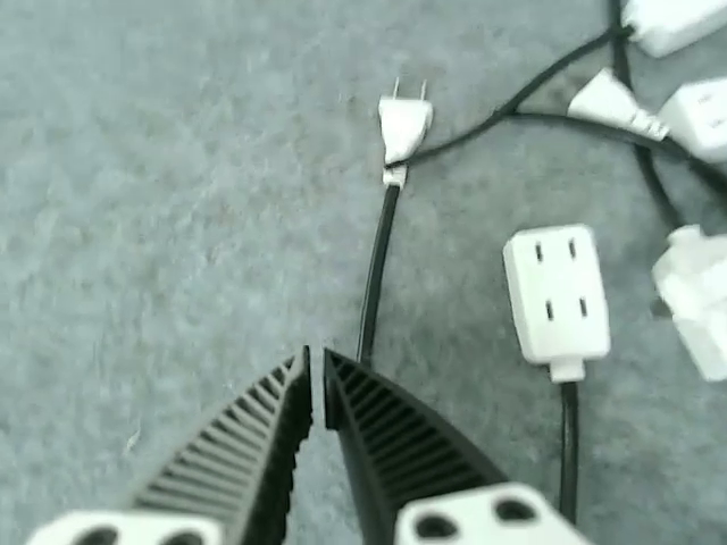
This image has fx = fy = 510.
**Question:** distance from camera to the plug at 551,261? Use millimeters.
**Answer:** Close to 189 millimeters.

**Question:** If you measured the plug at 551,261 with a tape, what would you get along its longest side? Use millimeters.
**Answer:** I make the plug at 551,261 about 57 millimeters.

